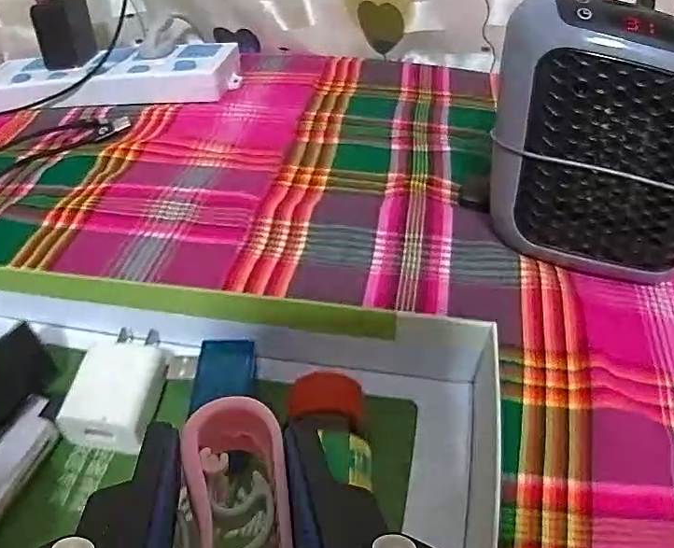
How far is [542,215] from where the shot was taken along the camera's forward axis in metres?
0.26

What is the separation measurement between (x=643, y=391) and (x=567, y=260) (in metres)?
0.08

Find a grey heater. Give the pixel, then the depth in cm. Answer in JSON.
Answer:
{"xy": [612, 150], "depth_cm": 23.0}

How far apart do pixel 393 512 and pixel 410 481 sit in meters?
0.01

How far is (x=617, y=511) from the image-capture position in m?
0.18

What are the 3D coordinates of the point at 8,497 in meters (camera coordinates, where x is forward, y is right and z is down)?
(0.174, -0.117, 0.083)

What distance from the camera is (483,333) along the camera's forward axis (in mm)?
208

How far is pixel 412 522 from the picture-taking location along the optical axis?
0.18 meters

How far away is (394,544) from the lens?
0.263 feet

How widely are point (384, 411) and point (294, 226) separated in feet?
0.40

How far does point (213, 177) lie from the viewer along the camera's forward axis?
1.121ft

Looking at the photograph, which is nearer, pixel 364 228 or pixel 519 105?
pixel 519 105

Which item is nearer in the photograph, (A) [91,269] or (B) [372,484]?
(B) [372,484]

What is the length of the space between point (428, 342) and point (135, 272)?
5.99 inches

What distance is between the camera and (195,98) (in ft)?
1.40

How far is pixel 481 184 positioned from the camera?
33.2cm

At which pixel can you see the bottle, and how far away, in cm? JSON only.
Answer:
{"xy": [337, 416], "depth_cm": 18.3}

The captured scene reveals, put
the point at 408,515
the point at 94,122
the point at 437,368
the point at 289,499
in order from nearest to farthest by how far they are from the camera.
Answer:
the point at 289,499
the point at 408,515
the point at 437,368
the point at 94,122

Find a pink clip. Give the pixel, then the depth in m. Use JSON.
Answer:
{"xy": [233, 416], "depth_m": 0.117}

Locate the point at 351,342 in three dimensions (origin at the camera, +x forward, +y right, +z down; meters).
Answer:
(0.222, 0.006, 0.026)
